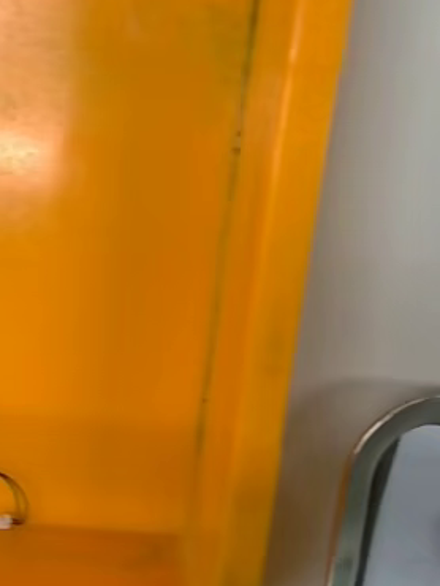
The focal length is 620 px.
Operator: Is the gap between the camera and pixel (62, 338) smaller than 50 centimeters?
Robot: yes
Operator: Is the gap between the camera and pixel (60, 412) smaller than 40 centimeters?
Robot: yes
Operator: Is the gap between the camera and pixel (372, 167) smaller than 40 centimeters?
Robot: yes
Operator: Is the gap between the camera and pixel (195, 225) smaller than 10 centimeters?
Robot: no
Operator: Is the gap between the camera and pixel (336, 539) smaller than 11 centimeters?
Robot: no
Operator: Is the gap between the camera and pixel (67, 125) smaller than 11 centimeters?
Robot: no
